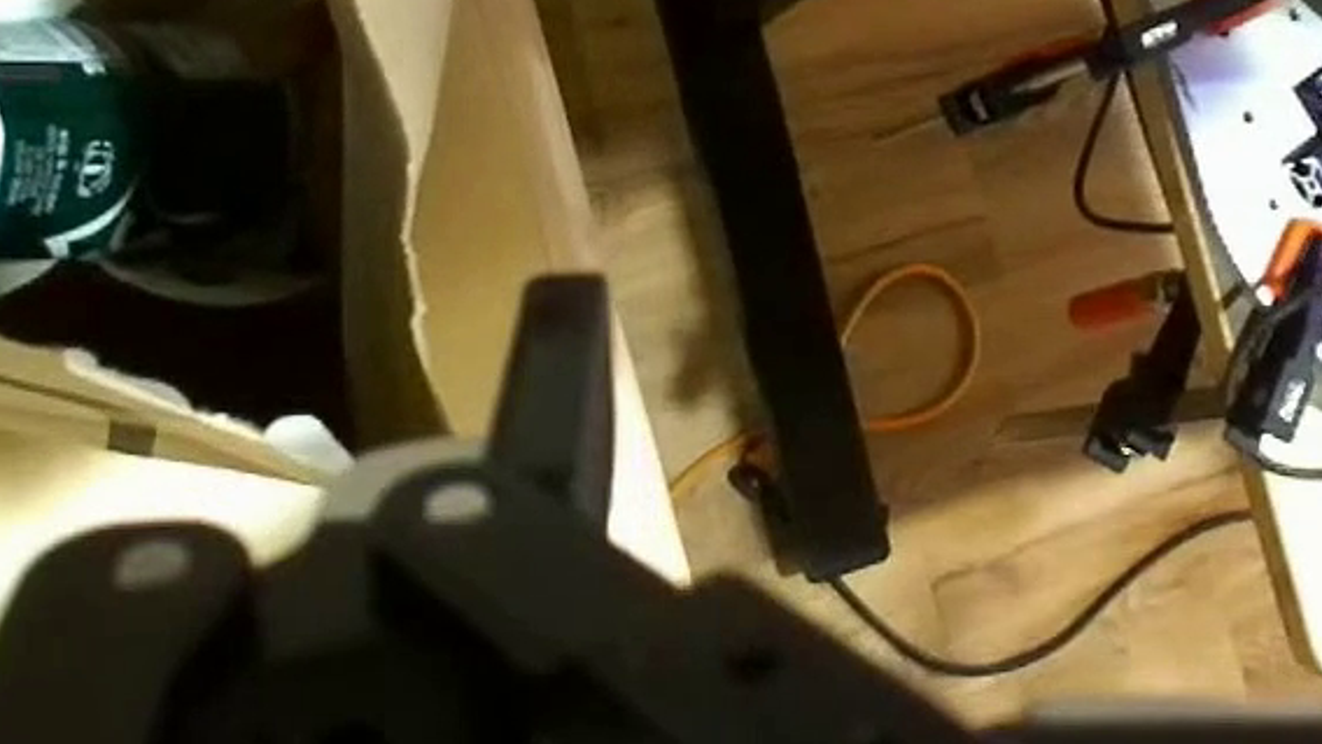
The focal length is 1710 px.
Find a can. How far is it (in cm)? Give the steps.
Location: (47, 138)
Edges: (41, 21), (55, 259)
Size in the image = sqrt((55 - 41)^2 + (259 - 21)^2) = 238 px
Real size: about 5.4 cm
Distance = focal length * real size / size in the image = 1710 * 5.4 / 238 = 38.8 cm
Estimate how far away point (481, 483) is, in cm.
11.8
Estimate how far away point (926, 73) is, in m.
1.61
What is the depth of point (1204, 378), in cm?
81.0
